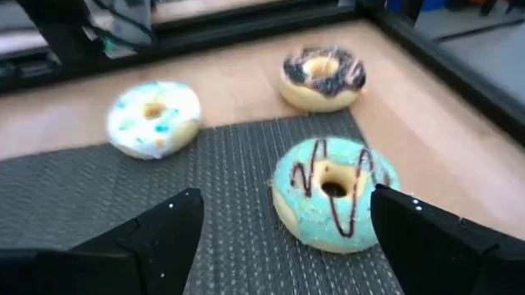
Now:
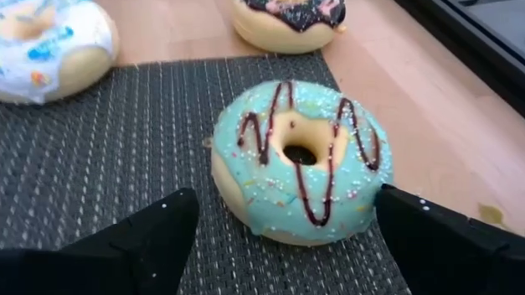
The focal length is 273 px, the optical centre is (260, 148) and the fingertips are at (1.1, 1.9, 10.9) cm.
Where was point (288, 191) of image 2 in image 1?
[325, 214]
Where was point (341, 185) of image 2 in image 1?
[361, 210]
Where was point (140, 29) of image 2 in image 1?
[214, 100]
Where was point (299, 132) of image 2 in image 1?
[332, 174]
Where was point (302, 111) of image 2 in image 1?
[333, 159]
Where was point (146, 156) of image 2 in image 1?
[226, 192]
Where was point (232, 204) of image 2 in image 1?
[288, 224]
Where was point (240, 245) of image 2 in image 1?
[294, 253]
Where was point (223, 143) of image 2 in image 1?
[281, 184]
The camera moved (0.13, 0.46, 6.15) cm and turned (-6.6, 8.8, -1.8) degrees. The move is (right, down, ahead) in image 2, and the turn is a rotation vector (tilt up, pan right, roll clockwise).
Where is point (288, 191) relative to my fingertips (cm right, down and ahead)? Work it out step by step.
Match in image 1: (325, 214)
Lens distortion: small
Corrected for the turn = (325, 214) rotated by (6.6, -8.8, 1.8) degrees = (280, 182)
Shift in y = 182 - 191 = -9 px, too small to triangulate
Depth by eye ~ 10.0 cm
Right of the camera = (x - centre x) * depth / focal length = (288 - 260) * 10.0 / 273 = 1.0 cm
Down from the camera = (y - centre y) * depth / focal length = (191 - 148) * 10.0 / 273 = 1.6 cm
From the fingertips = (right, down, depth) - fingertips = (1.0, 1.6, 10.0) - (1.1, 1.9, 10.9) = (-0.1, -0.3, -0.9) cm
Between the fingers? yes
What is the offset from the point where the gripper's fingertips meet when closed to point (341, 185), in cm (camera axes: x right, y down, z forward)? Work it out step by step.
Match in image 1: (361, 210)
Lens distortion: small
Corrected for the turn = (361, 210) rotated by (6.6, -8.8, 1.8) degrees = (313, 178)
Shift in x = 313 - 341 = -28 px
Pixels from centre = 313 - 260 = 53 px
Depth = (focal length * move right - pixels from centre * move ahead) / shift = (273 * 0.13 - 53 * 6.15) / (-28) = (35.49 - 325.95) / (-28) = -290.46 / (-28) = 10.4 cm
Right of the camera = (x - centre x) * depth / focal length = (341 - 260) * 10.4 / 273 = 3.1 cm
Down from the camera = (y - centre y) * depth / focal length = (185 - 148) * 10.4 / 273 = 1.4 cm
From the fingertips = (right, down, depth) - fingertips = (3.1, 1.4, 10.4) - (1.1, 1.9, 10.9) = (2.0, -0.5, -0.5) cm
Between the fingers? maybe
